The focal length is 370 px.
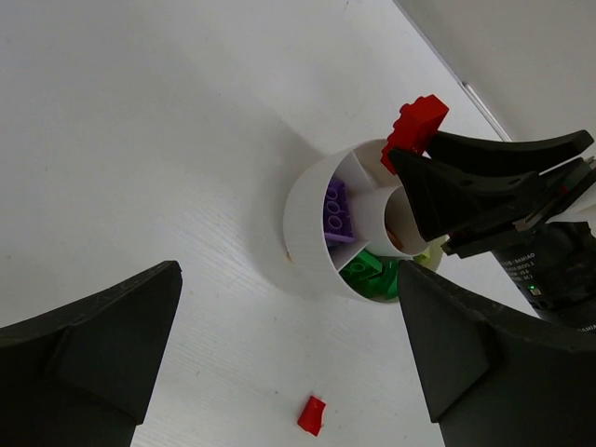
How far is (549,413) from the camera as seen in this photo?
0.061 m

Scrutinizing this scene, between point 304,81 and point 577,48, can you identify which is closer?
point 304,81

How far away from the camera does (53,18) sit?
11.33 inches

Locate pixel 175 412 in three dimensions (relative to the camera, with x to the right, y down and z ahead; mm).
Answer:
(-111, 162, 319)

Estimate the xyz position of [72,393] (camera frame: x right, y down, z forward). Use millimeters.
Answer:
(-52, 37, 81)

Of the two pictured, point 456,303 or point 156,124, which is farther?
point 156,124

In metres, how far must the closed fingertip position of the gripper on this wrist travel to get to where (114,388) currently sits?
0.073

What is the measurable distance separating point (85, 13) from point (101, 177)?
5.38 inches

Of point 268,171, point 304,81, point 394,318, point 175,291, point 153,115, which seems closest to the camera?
point 175,291

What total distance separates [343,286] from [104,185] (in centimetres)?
21.5

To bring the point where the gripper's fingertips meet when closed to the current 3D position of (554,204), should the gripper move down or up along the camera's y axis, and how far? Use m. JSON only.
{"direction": "up", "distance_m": 0.031}

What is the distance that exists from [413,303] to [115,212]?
26.4 centimetres

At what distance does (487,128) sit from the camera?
0.557 m

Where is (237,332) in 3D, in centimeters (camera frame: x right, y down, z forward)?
(-6.0, 10.0, 35.0)

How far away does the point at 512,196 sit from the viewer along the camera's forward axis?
21.7cm

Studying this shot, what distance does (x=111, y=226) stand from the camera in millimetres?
301

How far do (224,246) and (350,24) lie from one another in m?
0.306

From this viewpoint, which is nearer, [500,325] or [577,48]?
[500,325]

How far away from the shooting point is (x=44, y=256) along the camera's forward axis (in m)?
0.278

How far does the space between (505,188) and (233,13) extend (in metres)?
0.307

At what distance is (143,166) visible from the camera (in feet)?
1.035

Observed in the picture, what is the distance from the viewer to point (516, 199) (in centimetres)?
21.2

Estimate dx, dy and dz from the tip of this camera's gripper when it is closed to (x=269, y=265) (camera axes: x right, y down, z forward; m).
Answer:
(-0.026, 0.021, 0.220)

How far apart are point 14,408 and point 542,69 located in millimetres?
626

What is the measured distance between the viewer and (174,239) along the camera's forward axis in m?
0.325

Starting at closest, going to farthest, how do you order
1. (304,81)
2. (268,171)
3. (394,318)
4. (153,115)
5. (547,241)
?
(547,241) < (153,115) < (268,171) < (304,81) < (394,318)

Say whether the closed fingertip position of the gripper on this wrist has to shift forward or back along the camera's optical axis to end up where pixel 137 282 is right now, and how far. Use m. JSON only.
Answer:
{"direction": "back", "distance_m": 0.033}
